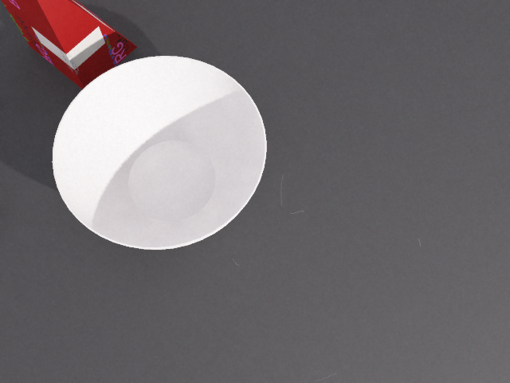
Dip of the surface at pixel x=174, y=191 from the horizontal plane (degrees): 0°
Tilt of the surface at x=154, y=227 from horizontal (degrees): 50°
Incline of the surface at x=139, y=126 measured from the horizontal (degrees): 51°
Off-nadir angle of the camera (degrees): 21°
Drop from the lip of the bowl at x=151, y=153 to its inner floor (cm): 6.2 centimetres
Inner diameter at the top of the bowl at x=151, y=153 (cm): 14.8 centimetres
